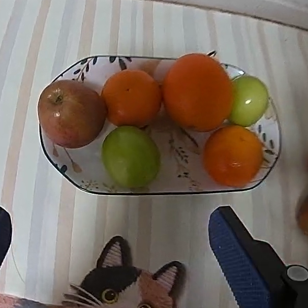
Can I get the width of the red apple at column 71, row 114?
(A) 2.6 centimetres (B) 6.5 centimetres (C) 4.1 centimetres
B
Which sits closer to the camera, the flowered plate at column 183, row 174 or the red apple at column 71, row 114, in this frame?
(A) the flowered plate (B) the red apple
B
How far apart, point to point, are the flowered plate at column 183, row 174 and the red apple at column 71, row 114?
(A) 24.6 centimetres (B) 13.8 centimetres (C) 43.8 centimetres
B
